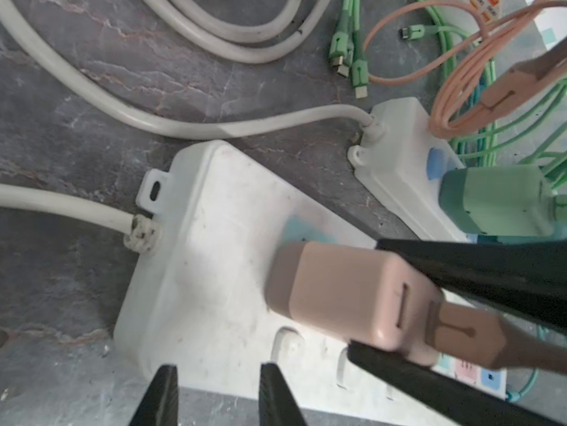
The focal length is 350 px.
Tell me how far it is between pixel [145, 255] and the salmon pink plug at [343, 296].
Around 2.7 inches, point to point.
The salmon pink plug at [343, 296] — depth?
I'd say 4.5 inches.
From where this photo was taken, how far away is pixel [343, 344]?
About 6.7 inches from the camera.
